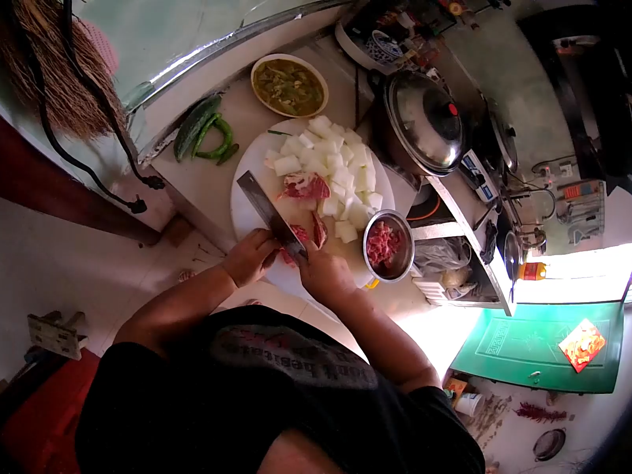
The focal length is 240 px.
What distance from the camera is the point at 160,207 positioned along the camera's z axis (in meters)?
0.747

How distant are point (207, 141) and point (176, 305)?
0.323 metres

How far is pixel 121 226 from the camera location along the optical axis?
0.772 meters

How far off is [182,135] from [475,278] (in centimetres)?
174.2

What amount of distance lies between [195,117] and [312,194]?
28.4cm

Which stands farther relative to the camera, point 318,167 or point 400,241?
point 400,241

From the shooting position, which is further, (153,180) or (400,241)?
(400,241)

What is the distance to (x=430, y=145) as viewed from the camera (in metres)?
0.609

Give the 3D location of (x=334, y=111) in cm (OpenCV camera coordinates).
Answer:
(5.1, -31.5, 55.4)

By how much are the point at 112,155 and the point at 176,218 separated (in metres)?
0.769

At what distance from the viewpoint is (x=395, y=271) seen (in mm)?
573

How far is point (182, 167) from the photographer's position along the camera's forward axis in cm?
41.4

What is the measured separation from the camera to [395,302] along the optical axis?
1691 mm

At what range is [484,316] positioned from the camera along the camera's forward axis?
6.433 ft

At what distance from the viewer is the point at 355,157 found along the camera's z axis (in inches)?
20.92

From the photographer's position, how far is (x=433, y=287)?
150.6 cm

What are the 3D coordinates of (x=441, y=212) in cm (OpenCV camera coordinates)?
(60.3, -11.0, 104.6)

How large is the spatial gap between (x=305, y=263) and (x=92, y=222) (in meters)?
0.788

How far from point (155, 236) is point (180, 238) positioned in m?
0.126

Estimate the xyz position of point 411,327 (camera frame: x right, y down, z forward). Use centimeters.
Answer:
(76.8, 72.5, 173.2)
